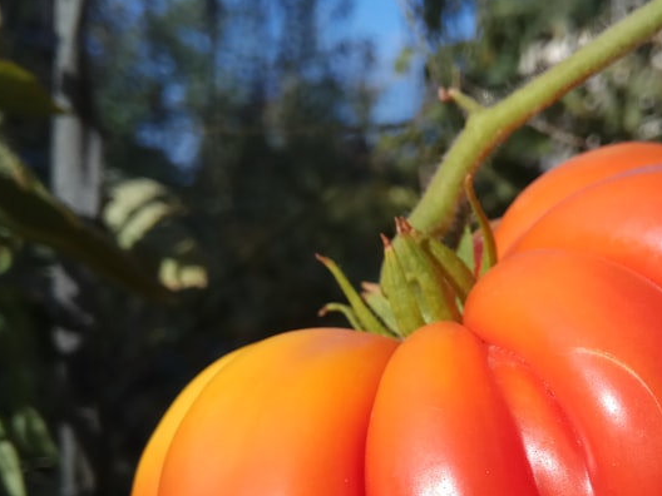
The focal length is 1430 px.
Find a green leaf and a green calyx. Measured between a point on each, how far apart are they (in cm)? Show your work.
Green leaf: at (43, 219), depth ~ 26.5 cm
Green calyx: at (413, 282), depth ~ 19.6 cm
Offset in the image plane ~ 7.4 cm
Depth offset = 26.5 - 19.6 = 6.9 cm
Distance = sqrt(offset in the image plane**2 + depth offset**2) = sqrt(7.4**2 + 6.9**2) = 10.1 cm
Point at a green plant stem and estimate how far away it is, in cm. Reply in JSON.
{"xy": [573, 75], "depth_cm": 19.6}
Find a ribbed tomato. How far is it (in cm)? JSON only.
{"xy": [518, 470], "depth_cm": 17.4}
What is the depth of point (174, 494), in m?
0.183
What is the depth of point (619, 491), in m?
0.171
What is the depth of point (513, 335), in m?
0.180
